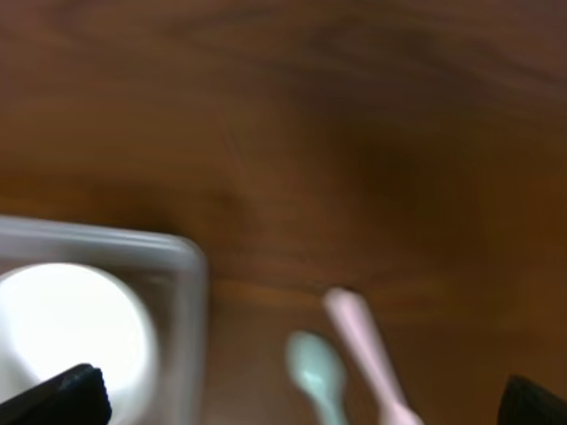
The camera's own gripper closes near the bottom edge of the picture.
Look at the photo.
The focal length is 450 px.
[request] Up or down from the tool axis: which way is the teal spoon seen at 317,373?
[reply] Down
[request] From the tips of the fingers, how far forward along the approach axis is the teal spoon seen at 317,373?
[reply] Approximately 216 millimetres
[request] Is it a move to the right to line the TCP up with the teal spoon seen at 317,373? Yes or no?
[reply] Yes
